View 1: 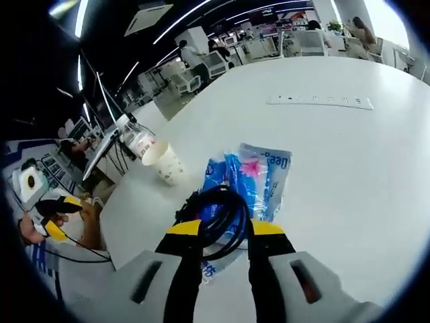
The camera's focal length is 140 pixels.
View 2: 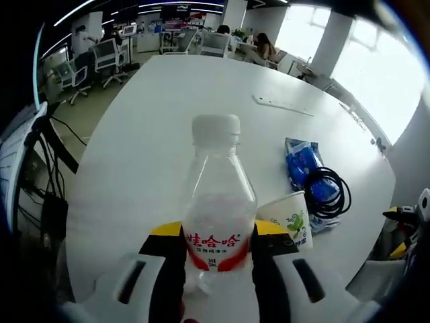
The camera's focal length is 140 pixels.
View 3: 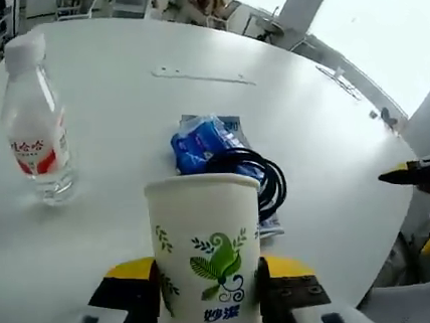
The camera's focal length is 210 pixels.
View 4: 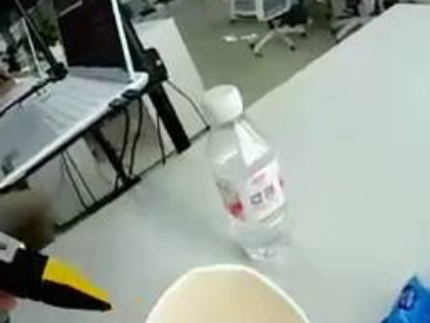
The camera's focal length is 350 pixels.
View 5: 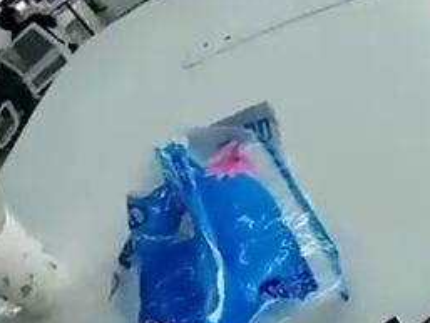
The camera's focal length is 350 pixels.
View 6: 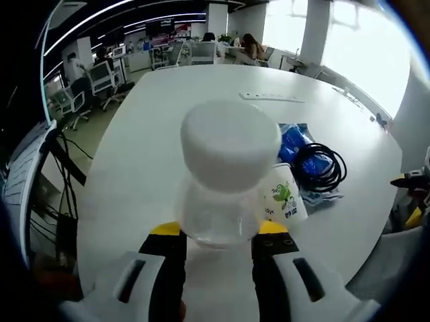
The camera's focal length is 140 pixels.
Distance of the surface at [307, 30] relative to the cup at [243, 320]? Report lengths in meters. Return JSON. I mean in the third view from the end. {"result_m": 3.461}
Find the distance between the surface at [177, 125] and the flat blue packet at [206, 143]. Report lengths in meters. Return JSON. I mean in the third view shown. {"result_m": 0.082}
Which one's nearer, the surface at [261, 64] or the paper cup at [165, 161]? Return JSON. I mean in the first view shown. {"result": "paper cup at [165, 161]"}
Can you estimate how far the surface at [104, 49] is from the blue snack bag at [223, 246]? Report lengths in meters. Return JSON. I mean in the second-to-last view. {"result_m": 0.730}
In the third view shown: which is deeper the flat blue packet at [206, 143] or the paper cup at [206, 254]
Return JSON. {"result": "flat blue packet"}
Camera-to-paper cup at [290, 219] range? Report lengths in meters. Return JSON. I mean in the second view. {"result_m": 0.143}
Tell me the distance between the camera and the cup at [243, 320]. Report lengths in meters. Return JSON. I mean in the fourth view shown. {"result_m": 0.122}
